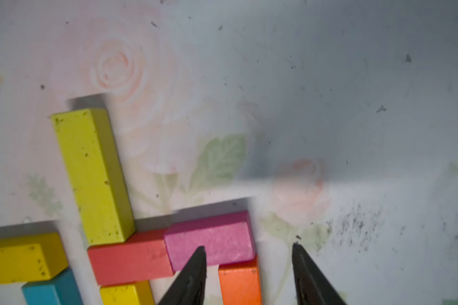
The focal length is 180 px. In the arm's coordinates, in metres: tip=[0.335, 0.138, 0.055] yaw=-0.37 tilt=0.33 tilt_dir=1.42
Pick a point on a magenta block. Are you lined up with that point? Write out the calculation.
Magenta block: at (225, 234)
Where the gripper would land: (247, 220)
Gap right in the image ≈ -0.014 m
Gap up in the image ≈ -0.010 m
Image right, in the arm's axes = (cos(yaw), sin(yaw)) = (cos(-0.37), sin(-0.37)) = (0.932, -0.362)
Image up, in the arm's axes = (-sin(yaw), cos(yaw)) = (0.362, 0.932)
Move = gap right × image right + gap up × image up = -0.014 × (0.932, -0.362) + (-0.010) × (0.362, 0.932) = (-0.017, -0.004) m
Target = tip + move = (0.335, 0.138) + (-0.017, -0.004) = (0.318, 0.134) m
Distance to move = √((-0.017)² + (-0.004)²) = 0.017 m
Lined up (within 0.02 m)? 0.017 < 0.02, so yes
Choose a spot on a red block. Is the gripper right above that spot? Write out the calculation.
Red block: at (135, 260)
Where the gripper would land: (247, 220)
Gap right in the image ≈ -0.082 m
Gap up in the image ≈ -0.033 m
Image right, in the arm's axes = (cos(yaw), sin(yaw)) = (cos(-0.37), sin(-0.37)) = (0.932, -0.362)
Image up, in the arm's axes = (-sin(yaw), cos(yaw)) = (0.362, 0.932)
Move = gap right × image right + gap up × image up = -0.082 × (0.932, -0.362) + (-0.033) × (0.362, 0.932) = (-0.088, -0.001) m
Target = tip + move = (0.335, 0.138) + (-0.088, -0.001) = (0.247, 0.137) m
Distance to move = √((-0.088)² + (-0.001)²) = 0.088 m
Lined up (within 0.02 m)? 0.088 ≥ 0.02, so no
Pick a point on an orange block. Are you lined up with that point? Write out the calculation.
Orange block: at (239, 278)
Where the gripper would land: (247, 220)
Gap right in the image ≈ -0.005 m
Gap up in the image ≈ -0.040 m
Image right, in the arm's axes = (cos(yaw), sin(yaw)) = (cos(-0.37), sin(-0.37)) = (0.932, -0.362)
Image up, in the arm's axes = (-sin(yaw), cos(yaw)) = (0.362, 0.932)
Move = gap right × image right + gap up × image up = -0.005 × (0.932, -0.362) + (-0.040) × (0.362, 0.932) = (-0.019, -0.035) m
Target = tip + move = (0.335, 0.138) + (-0.019, -0.035) = (0.316, 0.103) m
Distance to move = √((-0.019)² + (-0.035)²) = 0.040 m
Lined up (within 0.02 m)? 0.040 ≥ 0.02, so no
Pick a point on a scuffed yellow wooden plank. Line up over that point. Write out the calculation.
Scuffed yellow wooden plank: at (83, 127)
Where the gripper would land: (247, 220)
Gap right in the image ≈ -0.108 m
Gap up in the image ≈ 0.058 m
Image right, in the arm's axes = (cos(yaw), sin(yaw)) = (cos(-0.37), sin(-0.37)) = (0.932, -0.362)
Image up, in the arm's axes = (-sin(yaw), cos(yaw)) = (0.362, 0.932)
Move = gap right × image right + gap up × image up = -0.108 × (0.932, -0.362) + 0.058 × (0.362, 0.932) = (-0.080, 0.093) m
Target = tip + move = (0.335, 0.138) + (-0.080, 0.093) = (0.255, 0.231) m
Distance to move = √((-0.080)² + 0.093²) = 0.123 m
Lined up before the move (within 0.02 m)? 0.123 ≥ 0.02, so no
